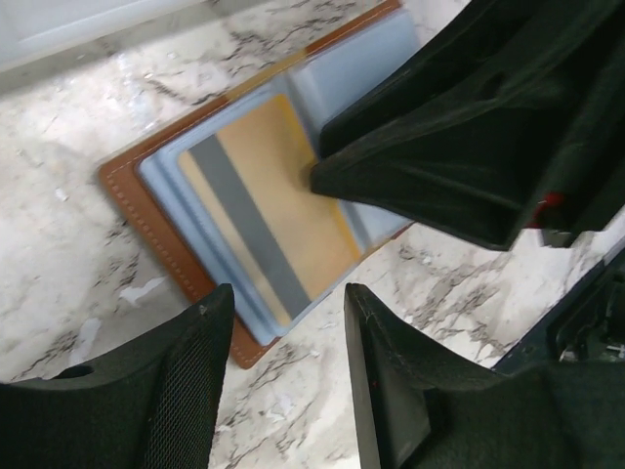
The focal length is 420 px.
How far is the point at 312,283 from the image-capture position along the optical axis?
0.642 feet

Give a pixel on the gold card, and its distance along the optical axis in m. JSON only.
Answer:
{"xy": [282, 195], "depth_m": 0.180}

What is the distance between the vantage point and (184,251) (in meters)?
0.16

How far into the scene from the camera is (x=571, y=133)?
4.58 inches

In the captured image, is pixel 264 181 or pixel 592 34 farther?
pixel 264 181

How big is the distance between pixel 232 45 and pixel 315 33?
0.04 metres

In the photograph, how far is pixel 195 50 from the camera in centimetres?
16.3

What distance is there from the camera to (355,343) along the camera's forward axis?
113 millimetres

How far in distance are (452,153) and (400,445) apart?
11.0 centimetres

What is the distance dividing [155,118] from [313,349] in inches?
5.15

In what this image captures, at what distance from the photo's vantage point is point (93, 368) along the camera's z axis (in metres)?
0.07

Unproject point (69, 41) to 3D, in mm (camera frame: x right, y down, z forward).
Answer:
(-66, -53, 115)

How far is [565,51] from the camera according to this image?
0.331ft

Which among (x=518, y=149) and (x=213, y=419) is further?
(x=518, y=149)

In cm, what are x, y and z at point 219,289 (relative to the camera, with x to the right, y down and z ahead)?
(-3.0, 1.8, 13.5)

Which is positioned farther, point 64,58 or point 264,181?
point 264,181

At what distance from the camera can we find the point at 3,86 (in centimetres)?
13.1

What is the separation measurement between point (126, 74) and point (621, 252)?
46.3 centimetres
